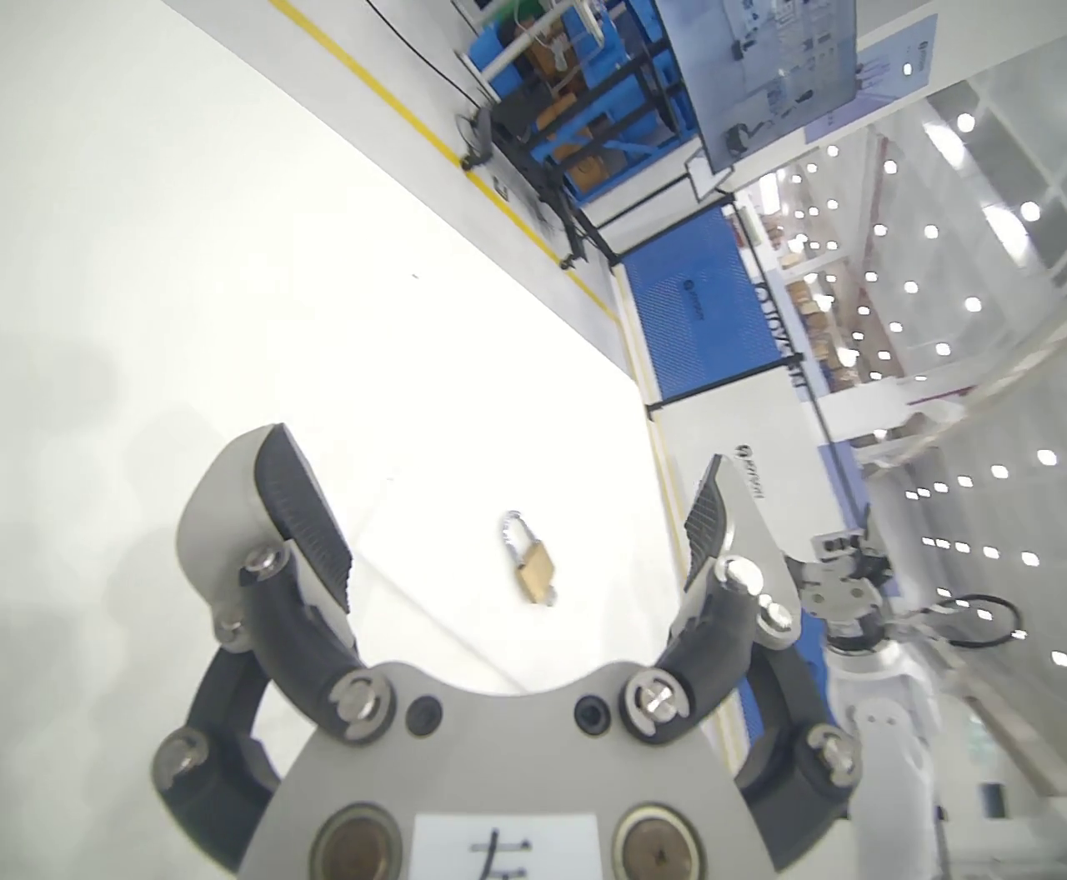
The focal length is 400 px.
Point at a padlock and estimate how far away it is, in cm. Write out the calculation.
Pixel: (535, 569)
Edge pixels: (514, 511), (546, 604)
Span in the image = sqrt((546 - 514)^2 + (604 - 511)^2) = 98 px
Real span ≈ 9.0 cm
Depth = focal length * real span / span in the image = 400 * 9.0 / 98 = 36.7 cm
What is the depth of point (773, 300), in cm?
286.5
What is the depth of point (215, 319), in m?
0.194
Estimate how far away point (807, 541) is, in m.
2.560
